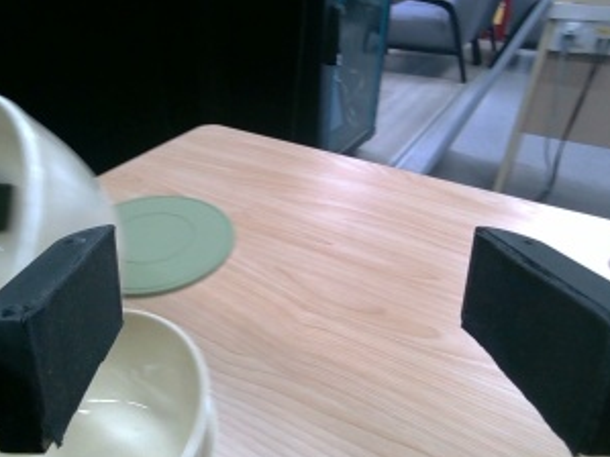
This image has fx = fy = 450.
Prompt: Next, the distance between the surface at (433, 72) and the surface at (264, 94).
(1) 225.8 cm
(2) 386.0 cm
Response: 1

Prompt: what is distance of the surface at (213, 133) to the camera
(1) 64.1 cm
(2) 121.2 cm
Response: 1

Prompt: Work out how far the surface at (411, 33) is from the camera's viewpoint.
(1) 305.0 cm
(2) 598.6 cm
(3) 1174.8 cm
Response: 1

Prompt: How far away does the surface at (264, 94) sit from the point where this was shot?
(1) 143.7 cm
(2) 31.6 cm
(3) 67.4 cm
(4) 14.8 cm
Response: 1

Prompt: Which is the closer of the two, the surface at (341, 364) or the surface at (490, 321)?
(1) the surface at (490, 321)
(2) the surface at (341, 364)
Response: 1

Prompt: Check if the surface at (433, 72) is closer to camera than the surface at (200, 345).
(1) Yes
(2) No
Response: 2

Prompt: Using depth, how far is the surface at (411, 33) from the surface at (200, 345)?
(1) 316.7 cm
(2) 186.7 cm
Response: 1

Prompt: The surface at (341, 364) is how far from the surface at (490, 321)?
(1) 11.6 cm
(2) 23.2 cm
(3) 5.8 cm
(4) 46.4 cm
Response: 2

